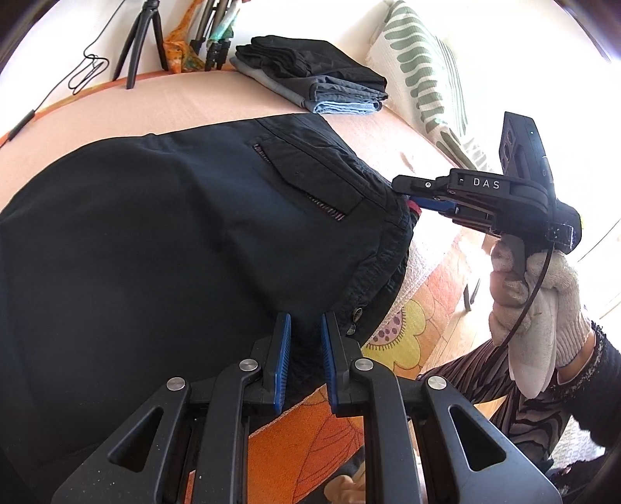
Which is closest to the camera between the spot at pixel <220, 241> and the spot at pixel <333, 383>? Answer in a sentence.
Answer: Of the spot at pixel <220, 241> and the spot at pixel <333, 383>, the camera is closer to the spot at pixel <333, 383>.
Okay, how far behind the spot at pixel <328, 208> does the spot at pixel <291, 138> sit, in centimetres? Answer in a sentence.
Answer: With the spot at pixel <328, 208> set to zero depth, the spot at pixel <291, 138> sits at 2.8 centimeters.
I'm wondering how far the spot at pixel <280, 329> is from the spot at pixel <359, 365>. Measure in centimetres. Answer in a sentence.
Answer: The actual distance between the spot at pixel <359, 365> and the spot at pixel <280, 329> is close to 4.0 centimeters.
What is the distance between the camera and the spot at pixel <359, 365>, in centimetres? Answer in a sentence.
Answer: From where the picture was taken, the spot at pixel <359, 365> is about 7.4 centimeters away.
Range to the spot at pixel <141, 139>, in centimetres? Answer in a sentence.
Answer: The estimated depth of the spot at pixel <141, 139> from the camera is 15.2 centimeters.
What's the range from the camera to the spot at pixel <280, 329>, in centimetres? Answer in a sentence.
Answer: Seen from the camera, the spot at pixel <280, 329> lies at a depth of 10.0 centimeters.
